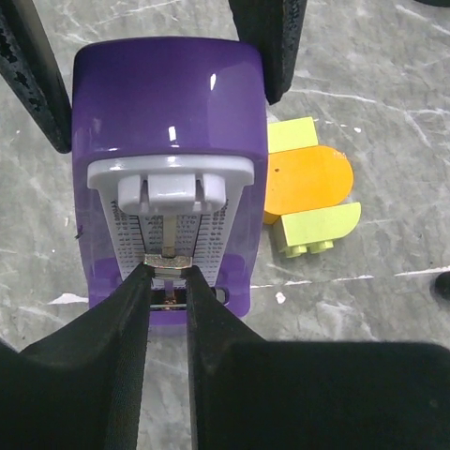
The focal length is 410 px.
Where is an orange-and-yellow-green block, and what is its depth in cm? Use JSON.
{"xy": [310, 173], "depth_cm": 24.5}
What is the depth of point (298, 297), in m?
0.26
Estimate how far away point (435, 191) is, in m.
0.27
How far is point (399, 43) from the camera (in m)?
0.29
